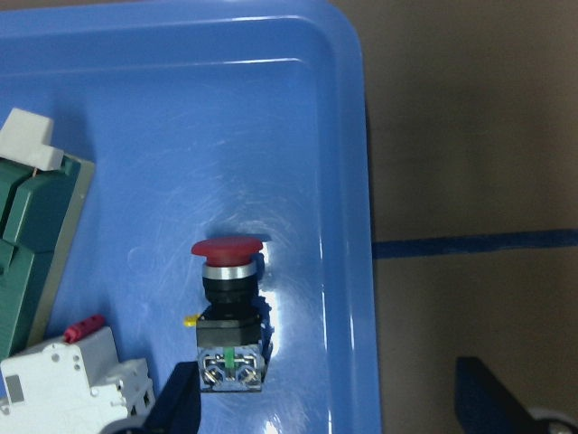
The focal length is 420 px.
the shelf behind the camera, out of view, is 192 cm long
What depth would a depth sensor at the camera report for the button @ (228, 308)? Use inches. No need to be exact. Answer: 8 inches
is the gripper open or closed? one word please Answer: open
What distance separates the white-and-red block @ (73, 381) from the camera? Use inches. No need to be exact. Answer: 8 inches
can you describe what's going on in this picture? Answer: a blue tray sits on a brownish-grey surface with a dark blue stripe running across it. inside the tray there's a red push button on a black body, a green piece with a white block on it, and a white block with a red part. dark gripper fingers show at the bottom edge.
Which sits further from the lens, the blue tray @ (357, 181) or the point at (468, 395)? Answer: The blue tray @ (357, 181)
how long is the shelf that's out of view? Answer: 192 cm
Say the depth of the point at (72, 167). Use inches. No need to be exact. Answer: 9 inches
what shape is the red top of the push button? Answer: round, like a mushroom cap
